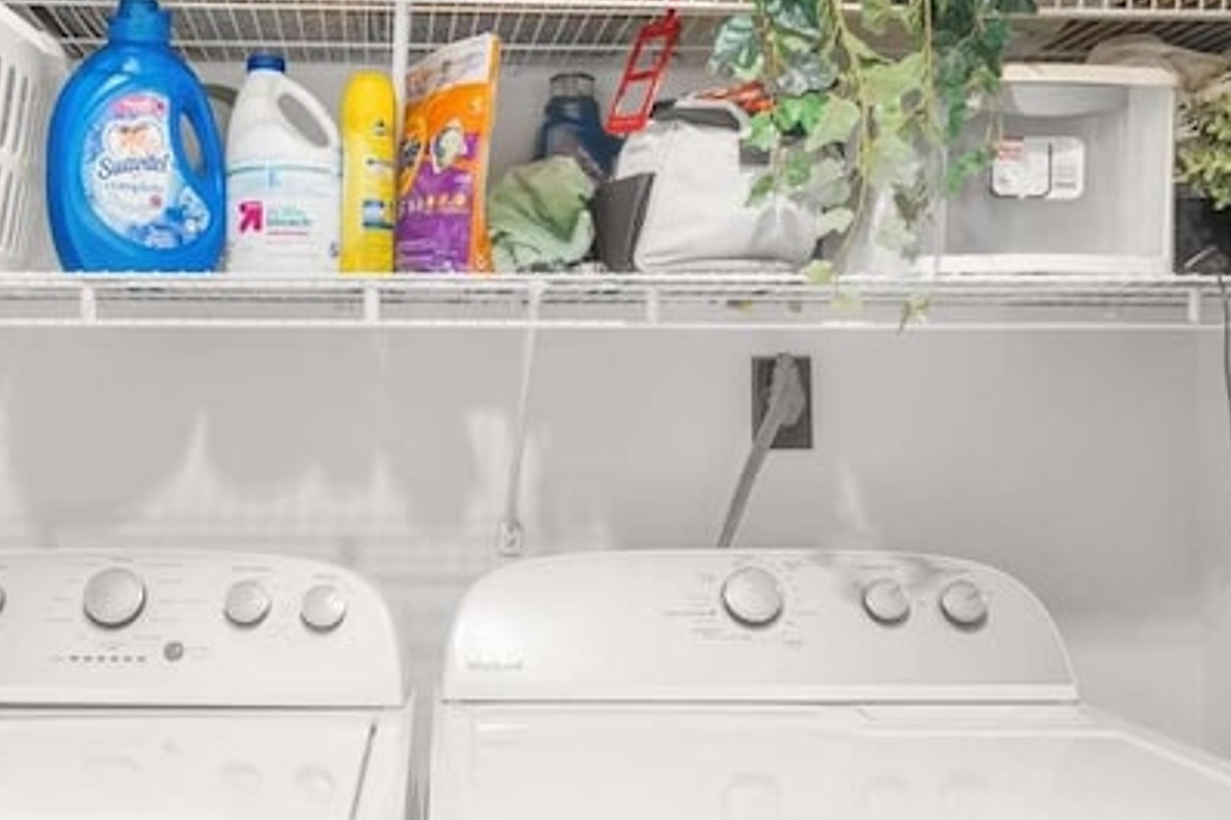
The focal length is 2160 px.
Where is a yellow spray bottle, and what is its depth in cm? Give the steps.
Location: (366, 171)
Edge pixels: (366, 270), (369, 72)
Span in the image = sqrt((369 - 366)^2 + (270 - 72)^2) = 198 px
Actual span: about 21.5 cm
Distance = focal length * actual span / span in the image = 2160 * 21.5 / 198 = 234.5 cm
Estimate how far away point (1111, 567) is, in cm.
267.9
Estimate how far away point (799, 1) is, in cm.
218.5
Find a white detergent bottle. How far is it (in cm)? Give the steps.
Location: (283, 174)
Edge pixels: (273, 54), (286, 270)
Span in the image = sqrt((286 - 273)^2 + (270 - 54)^2) = 216 px
Actual span: about 23.3 cm
Distance = focal length * actual span / span in the image = 2160 * 23.3 / 216 = 233.0 cm
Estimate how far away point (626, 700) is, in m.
2.348
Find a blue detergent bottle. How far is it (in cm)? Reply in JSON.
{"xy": [137, 156], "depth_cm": 228.4}
